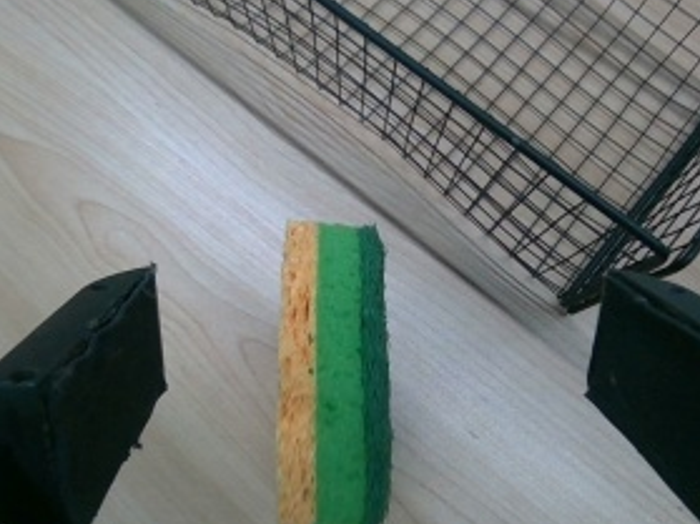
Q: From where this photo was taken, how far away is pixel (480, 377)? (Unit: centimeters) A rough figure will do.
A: 23cm
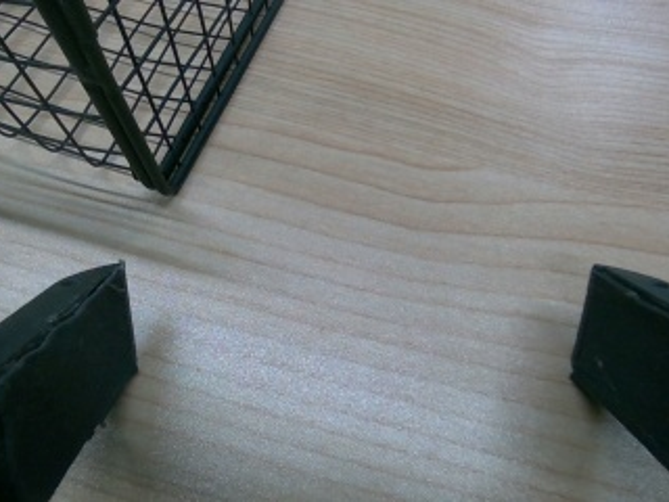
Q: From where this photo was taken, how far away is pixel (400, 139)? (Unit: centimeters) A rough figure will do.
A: 12cm
